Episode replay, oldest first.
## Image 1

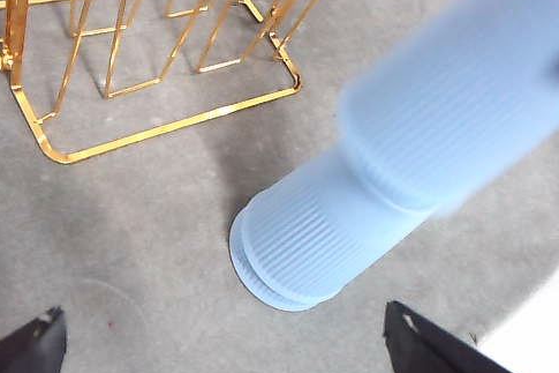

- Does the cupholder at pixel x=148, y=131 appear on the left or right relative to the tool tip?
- Left
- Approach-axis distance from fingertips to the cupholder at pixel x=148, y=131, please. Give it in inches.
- Around 10.1 in
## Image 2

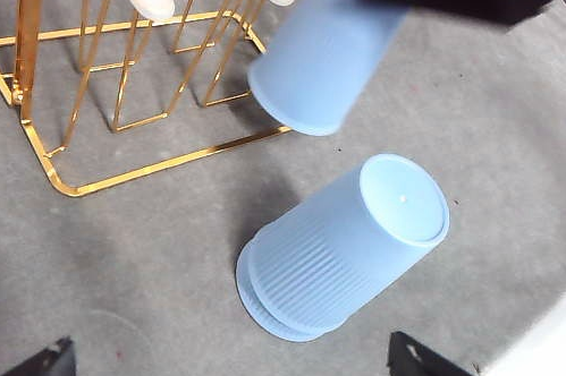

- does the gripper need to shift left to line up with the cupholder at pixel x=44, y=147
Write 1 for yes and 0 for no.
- 1
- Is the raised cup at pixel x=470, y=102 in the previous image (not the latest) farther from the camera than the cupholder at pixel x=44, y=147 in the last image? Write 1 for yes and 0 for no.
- 0
